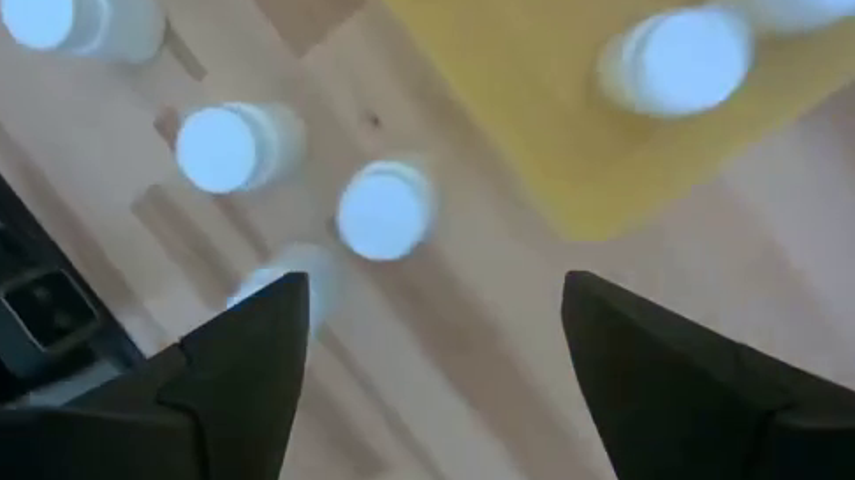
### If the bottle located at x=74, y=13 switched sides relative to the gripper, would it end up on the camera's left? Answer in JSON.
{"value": "no"}

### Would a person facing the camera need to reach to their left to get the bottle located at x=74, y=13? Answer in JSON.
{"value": "no"}

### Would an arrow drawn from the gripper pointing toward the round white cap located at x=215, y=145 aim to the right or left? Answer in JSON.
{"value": "left"}

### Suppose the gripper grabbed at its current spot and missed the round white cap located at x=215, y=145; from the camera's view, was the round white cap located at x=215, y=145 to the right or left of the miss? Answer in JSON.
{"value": "left"}

